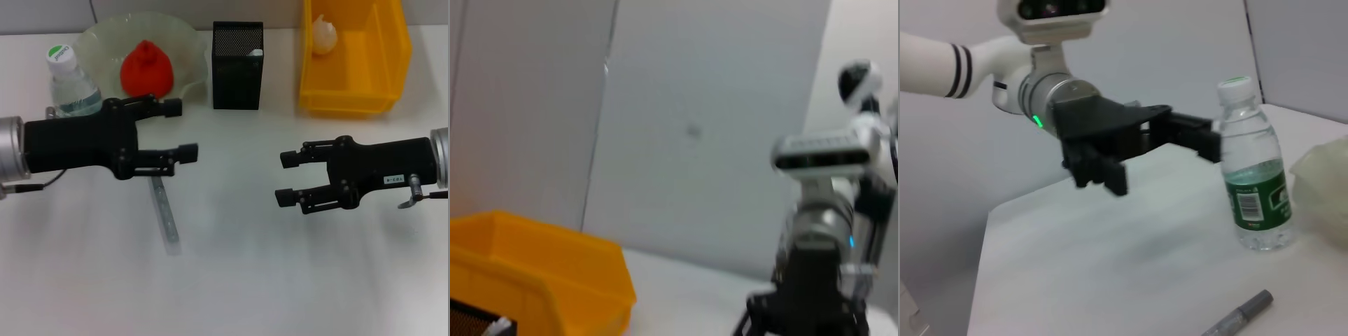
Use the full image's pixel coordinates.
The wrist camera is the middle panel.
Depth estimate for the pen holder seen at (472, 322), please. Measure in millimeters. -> about 334 mm
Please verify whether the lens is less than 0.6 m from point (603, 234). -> no
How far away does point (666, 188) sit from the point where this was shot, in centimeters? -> about 83.7 cm
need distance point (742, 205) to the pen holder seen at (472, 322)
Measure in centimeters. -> about 56.2 cm
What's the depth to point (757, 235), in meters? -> about 0.815 m
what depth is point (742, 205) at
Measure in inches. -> about 32.0 in
